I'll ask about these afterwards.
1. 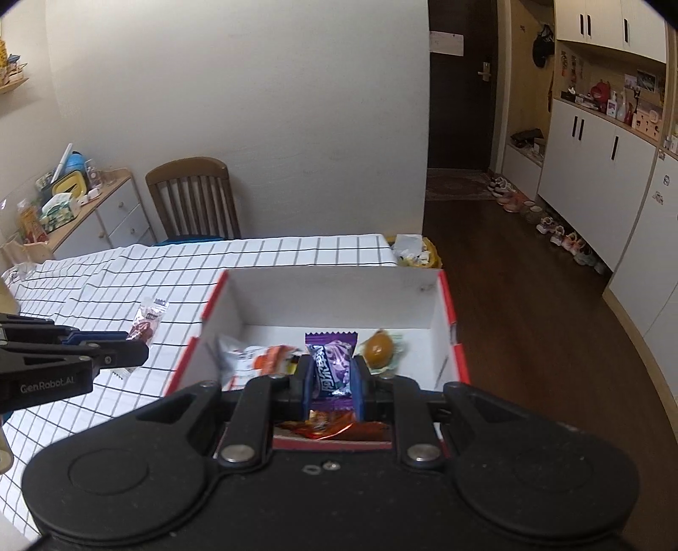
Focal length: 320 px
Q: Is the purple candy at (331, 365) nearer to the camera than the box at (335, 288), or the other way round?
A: The closer one is the purple candy.
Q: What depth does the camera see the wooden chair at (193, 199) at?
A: Estimated at 48.2 inches.
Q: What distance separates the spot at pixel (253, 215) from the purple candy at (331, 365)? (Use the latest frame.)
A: Straight line: 50.5 inches.
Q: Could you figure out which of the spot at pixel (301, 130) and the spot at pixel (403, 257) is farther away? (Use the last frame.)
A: That would be the spot at pixel (403, 257).
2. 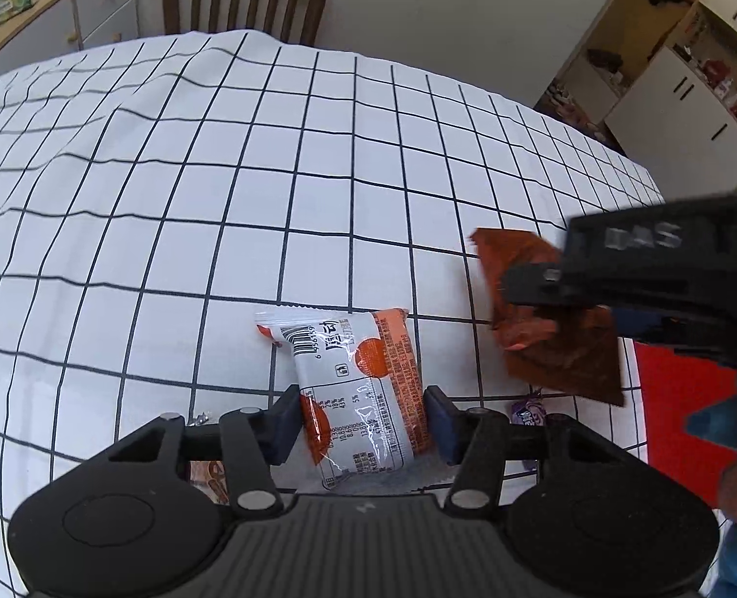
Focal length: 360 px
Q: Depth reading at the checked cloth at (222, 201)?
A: Roughly 7.9 inches from the viewpoint.
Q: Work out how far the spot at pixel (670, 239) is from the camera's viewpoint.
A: It's roughly 2.5 inches from the lens.
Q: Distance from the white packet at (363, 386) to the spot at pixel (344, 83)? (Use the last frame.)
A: Somewhere around 10.5 inches.
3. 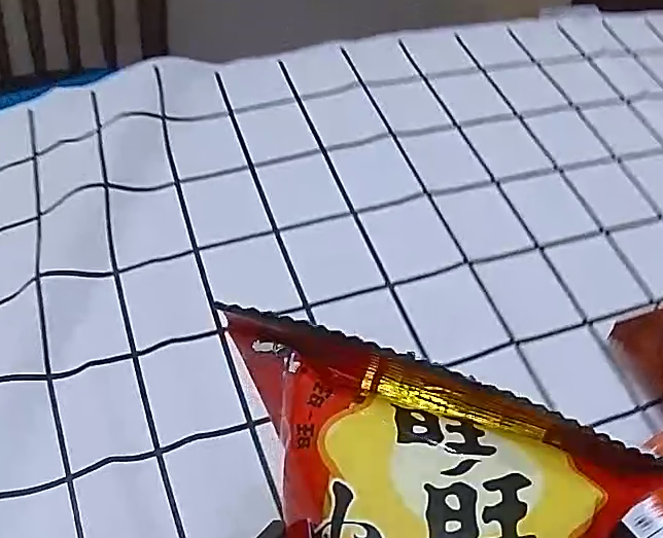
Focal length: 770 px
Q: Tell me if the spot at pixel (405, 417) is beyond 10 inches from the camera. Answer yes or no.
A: No
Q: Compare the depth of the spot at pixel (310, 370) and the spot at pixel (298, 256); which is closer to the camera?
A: That would be the spot at pixel (310, 370).
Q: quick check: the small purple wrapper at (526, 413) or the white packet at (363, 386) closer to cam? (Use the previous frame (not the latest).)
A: It looks like the white packet is nearer.
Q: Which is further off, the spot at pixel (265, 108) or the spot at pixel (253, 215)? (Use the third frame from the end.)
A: The farther one is the spot at pixel (253, 215).
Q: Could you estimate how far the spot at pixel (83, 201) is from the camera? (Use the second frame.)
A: Depth: 6.9 inches.
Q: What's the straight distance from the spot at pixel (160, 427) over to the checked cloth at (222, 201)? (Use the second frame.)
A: Best guess: 6.1 inches.
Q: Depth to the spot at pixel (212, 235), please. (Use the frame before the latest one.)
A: Roughly 7.5 inches.
